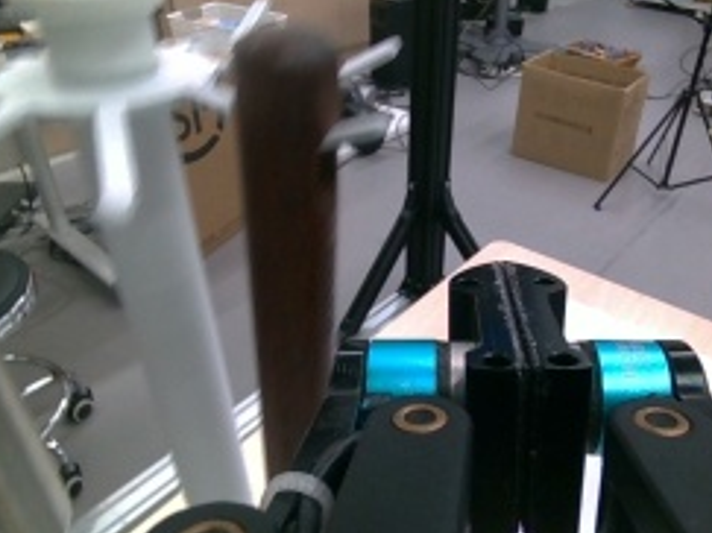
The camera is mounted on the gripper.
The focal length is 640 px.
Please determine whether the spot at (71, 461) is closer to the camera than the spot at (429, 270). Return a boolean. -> true
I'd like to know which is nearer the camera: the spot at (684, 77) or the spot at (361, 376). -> the spot at (361, 376)
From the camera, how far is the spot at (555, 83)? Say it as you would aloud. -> seven feet
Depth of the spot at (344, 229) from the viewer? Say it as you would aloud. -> seven feet
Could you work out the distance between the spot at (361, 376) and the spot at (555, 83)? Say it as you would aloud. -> eight feet
